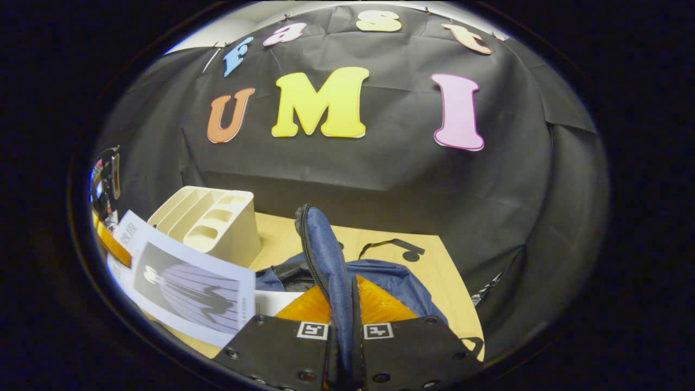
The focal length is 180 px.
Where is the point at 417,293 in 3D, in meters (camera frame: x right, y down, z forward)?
(0.148, 0.187, 0.305)

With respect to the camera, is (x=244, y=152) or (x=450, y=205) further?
(x=244, y=152)

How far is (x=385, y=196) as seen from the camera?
566 mm

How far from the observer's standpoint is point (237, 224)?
1.168 ft

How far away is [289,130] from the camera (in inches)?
22.05

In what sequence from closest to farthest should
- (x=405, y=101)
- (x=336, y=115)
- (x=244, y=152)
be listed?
(x=405, y=101)
(x=336, y=115)
(x=244, y=152)

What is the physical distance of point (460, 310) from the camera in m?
0.292

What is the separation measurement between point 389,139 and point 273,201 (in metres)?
0.506

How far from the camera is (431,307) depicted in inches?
10.45

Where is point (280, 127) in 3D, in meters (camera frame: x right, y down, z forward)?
(-0.234, -0.352, 0.560)

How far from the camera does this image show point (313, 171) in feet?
1.949

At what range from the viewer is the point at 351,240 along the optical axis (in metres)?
0.580

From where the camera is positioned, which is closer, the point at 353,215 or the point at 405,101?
the point at 405,101

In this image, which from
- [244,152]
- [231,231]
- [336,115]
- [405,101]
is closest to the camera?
[231,231]

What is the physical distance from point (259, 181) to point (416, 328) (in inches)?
29.11

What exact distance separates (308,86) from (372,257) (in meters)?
0.690

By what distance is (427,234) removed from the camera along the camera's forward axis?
609 mm

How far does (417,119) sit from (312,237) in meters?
0.508

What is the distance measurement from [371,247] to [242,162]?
63.6cm

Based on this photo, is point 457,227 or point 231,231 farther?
point 457,227

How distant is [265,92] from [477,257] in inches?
44.21

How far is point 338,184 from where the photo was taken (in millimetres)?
584

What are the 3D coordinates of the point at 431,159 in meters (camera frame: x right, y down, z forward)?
(0.263, -0.177, 0.472)
